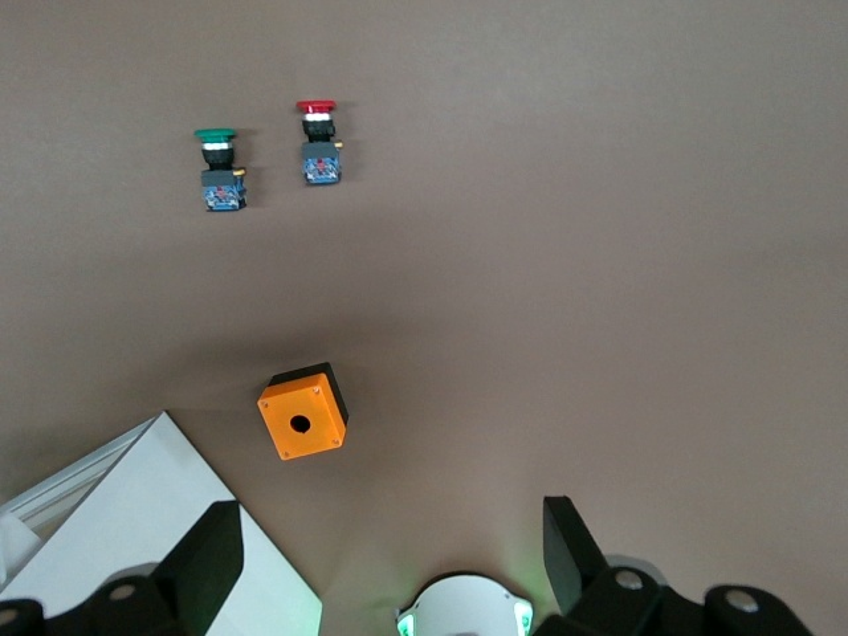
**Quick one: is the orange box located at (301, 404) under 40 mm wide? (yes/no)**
No

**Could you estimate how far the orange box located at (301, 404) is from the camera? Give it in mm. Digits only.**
548

